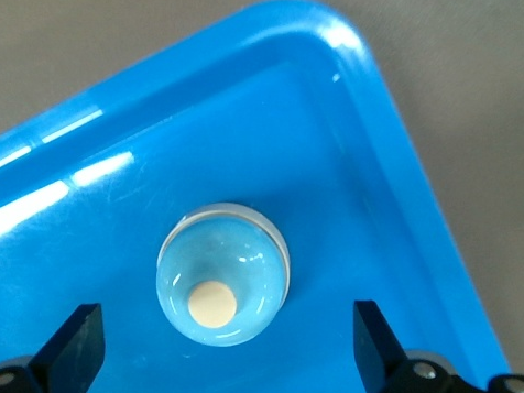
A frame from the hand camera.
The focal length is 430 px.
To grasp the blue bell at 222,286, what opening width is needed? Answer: approx. 5.9 centimetres
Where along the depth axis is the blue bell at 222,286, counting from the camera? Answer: approx. 17.4 centimetres
